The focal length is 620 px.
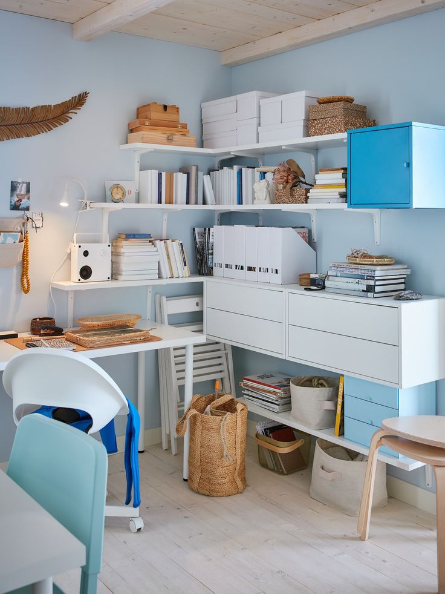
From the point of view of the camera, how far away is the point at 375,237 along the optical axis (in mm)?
3166

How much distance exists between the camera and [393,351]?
8.82 feet

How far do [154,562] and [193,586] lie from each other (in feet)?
0.82

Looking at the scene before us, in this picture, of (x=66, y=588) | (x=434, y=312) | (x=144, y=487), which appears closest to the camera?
(x=66, y=588)

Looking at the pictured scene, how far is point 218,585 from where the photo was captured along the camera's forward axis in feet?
7.80

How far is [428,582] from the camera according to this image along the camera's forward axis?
2402 mm

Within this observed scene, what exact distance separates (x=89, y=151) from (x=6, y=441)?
1.66 meters

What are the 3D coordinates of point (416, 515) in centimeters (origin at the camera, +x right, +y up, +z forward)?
(93, -105, 297)

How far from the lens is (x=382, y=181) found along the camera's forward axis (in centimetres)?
273

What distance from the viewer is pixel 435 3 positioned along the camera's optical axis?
2756 mm

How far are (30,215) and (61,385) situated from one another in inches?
50.4

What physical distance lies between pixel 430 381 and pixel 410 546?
72cm

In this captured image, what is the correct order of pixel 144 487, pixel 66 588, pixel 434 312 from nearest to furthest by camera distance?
pixel 66 588 → pixel 434 312 → pixel 144 487

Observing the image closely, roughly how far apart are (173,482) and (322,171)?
1.83 m

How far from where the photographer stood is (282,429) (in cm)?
355

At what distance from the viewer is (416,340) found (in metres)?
2.71

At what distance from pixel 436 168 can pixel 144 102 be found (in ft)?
5.96

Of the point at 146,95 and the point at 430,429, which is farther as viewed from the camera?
the point at 146,95

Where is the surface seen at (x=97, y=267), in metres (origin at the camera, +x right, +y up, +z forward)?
(-0.69, 0.16, 3.39)

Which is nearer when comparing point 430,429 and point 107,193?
point 430,429

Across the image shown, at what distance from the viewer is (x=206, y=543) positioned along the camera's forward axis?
2.71 meters

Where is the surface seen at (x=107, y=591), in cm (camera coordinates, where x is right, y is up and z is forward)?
(-44, -111, 234)

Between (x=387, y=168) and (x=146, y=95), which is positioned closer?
(x=387, y=168)
